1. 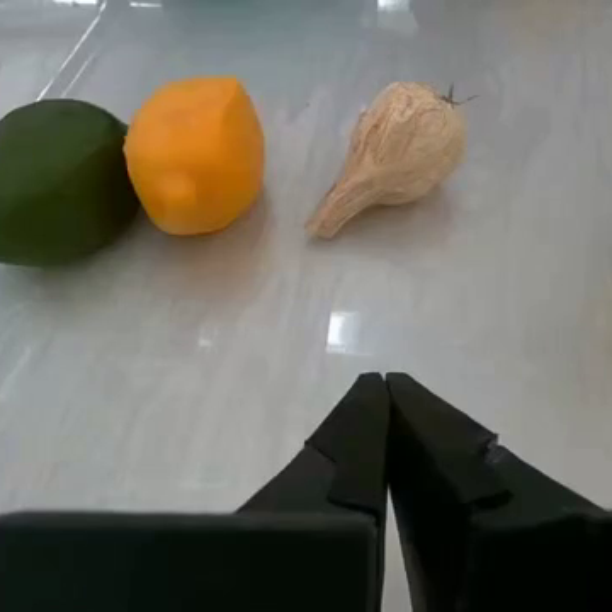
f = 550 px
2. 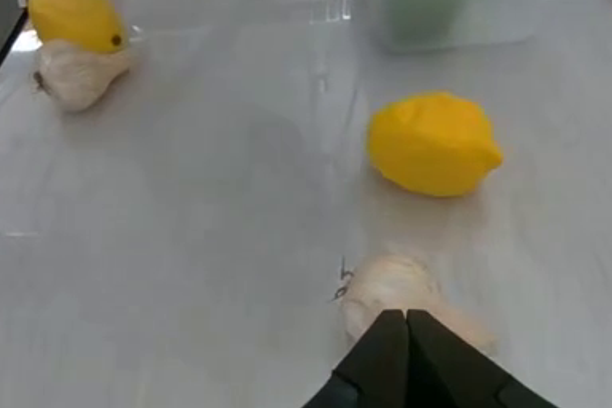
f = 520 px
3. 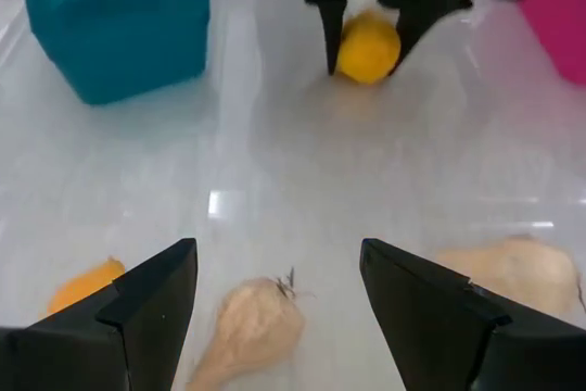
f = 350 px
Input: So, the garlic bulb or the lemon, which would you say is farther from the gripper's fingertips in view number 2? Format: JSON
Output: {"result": "garlic bulb"}
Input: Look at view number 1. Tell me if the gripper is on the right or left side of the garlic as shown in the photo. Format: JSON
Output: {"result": "left"}
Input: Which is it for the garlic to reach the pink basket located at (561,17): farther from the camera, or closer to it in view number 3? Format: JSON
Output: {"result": "farther"}
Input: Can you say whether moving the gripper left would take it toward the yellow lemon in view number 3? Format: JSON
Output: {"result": false}
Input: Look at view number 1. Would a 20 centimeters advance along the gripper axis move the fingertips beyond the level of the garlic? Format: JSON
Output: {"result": true}
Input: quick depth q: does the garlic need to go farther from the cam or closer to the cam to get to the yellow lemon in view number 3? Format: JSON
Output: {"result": "farther"}
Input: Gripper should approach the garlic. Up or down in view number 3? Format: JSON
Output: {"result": "down"}
